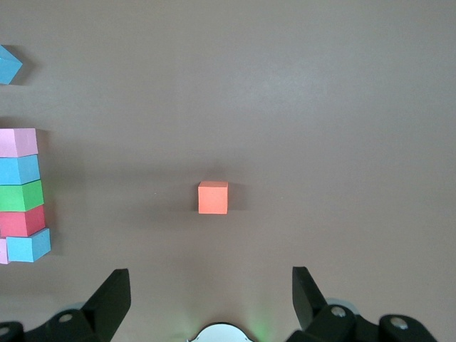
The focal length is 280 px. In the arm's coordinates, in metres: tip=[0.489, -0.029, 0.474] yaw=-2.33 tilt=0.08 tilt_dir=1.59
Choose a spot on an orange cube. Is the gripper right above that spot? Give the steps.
Orange cube: at (212, 192)
Where the gripper would land: (234, 162)
Gap right in the image ≈ -0.045 m
Gap up in the image ≈ -0.056 m
Image right, in the arm's axes = (cos(yaw), sin(yaw)) = (cos(-2.33), sin(-2.33)) = (-0.688, -0.725)
Image up, in the arm's axes = (-sin(yaw), cos(yaw)) = (0.725, -0.688)
Move = gap right * image right + gap up * image up = -0.045 * (-0.688, -0.725) + (-0.056) * (0.725, -0.688) = (-0.010, 0.071) m
Target = tip + move = (0.489, -0.029) + (-0.010, 0.071) = (0.479, 0.042) m
Distance to move = sqrt((-0.010)^2 + 0.071^2) = 0.072 m
Lined up (within 0.02 m)? 0.072 >= 0.02, so no
